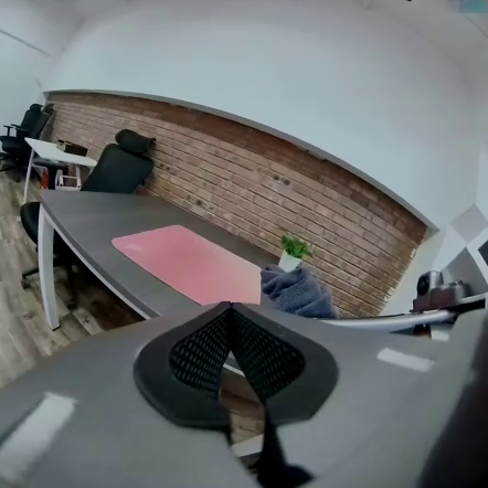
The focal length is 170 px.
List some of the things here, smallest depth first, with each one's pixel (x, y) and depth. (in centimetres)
1. blue-gray towel: [296, 292]; 12.2 cm
2. pink desk mat: [195, 267]; 49.3 cm
3. green potted plant: [294, 248]; 81.5 cm
4. black office chair: [122, 167]; 105.7 cm

